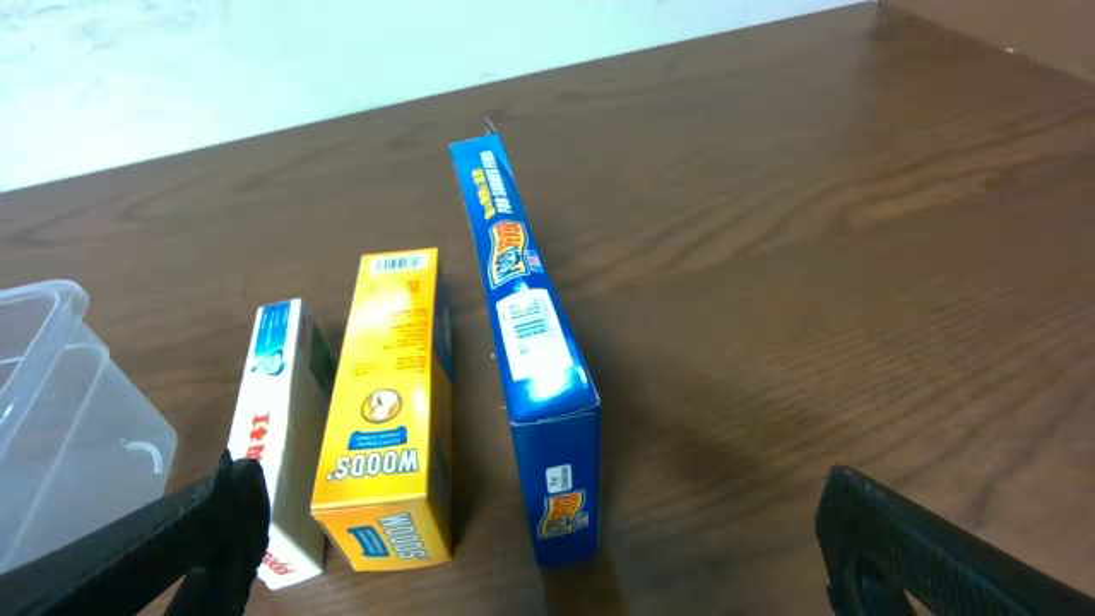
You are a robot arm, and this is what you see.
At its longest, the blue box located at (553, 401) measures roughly 7.6in.
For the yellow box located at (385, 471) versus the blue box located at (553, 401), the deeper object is the yellow box.
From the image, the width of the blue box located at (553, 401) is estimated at 1.0in.
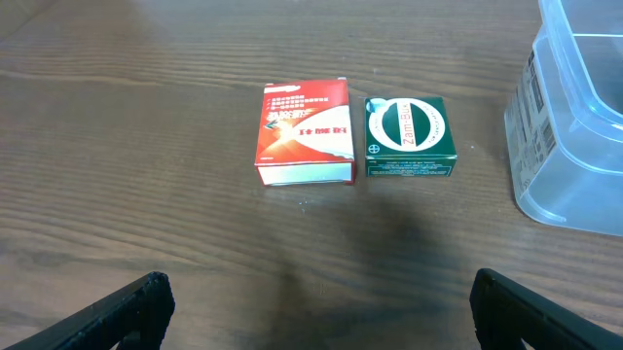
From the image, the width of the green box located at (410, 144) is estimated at 2.4in.
